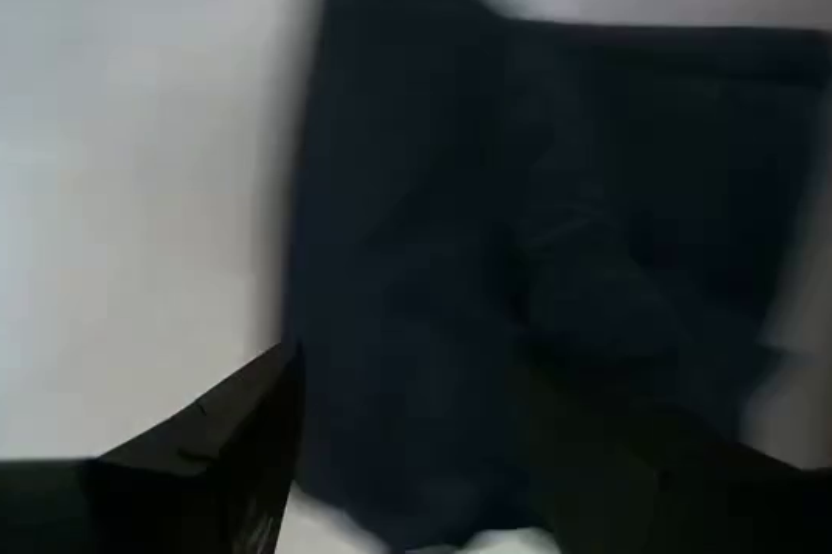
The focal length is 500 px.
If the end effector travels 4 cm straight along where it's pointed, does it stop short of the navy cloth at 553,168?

Yep

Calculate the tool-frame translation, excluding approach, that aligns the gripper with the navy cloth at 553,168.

Right: 5.9 cm / up: 2.9 cm

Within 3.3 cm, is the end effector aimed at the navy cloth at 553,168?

Nope

